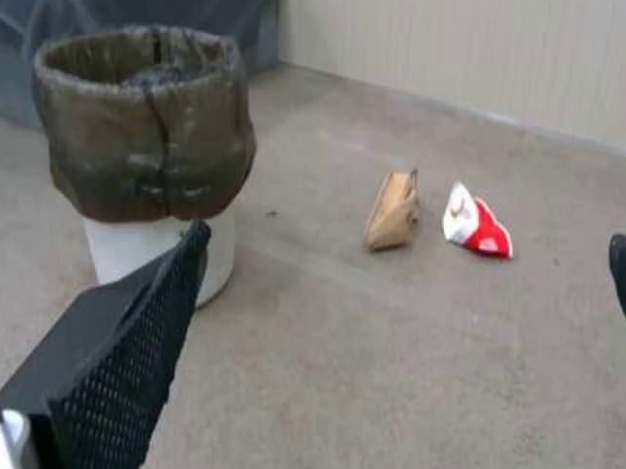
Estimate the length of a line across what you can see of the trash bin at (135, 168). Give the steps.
Real span ≈ 25.4 cm
Edges: (52, 180), (254, 152)
Span in the image = √((254 − 52)² + (180 − 152)²) = 204 px
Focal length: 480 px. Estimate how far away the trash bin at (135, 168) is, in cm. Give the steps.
Distance from the camera = focal length × real span ÷ span in the image = 480 × 25.4 ÷ 204 = 59.8 cm
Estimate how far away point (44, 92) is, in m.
0.55
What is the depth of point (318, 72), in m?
1.63
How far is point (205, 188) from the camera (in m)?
0.60
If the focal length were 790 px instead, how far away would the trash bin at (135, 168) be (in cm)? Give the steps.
Distance from the camera = focal length × real span ÷ span in the image = 790 × 25.4 ÷ 204 = 98.4 cm
